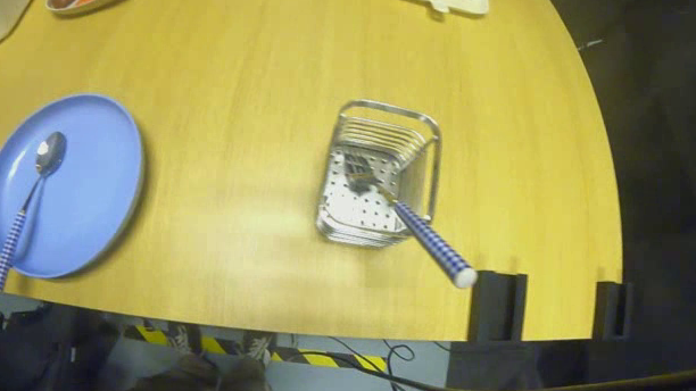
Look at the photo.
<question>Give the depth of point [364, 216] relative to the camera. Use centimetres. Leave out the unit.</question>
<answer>33.1</answer>
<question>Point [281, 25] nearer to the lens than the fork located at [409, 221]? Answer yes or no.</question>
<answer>No.</answer>
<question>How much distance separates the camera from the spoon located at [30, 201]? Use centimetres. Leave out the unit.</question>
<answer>28.9</answer>
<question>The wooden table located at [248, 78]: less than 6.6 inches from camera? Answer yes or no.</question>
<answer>No.</answer>
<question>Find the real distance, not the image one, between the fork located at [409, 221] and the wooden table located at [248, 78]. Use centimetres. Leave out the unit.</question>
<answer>25.5</answer>
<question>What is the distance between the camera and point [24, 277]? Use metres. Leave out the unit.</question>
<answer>0.272</answer>
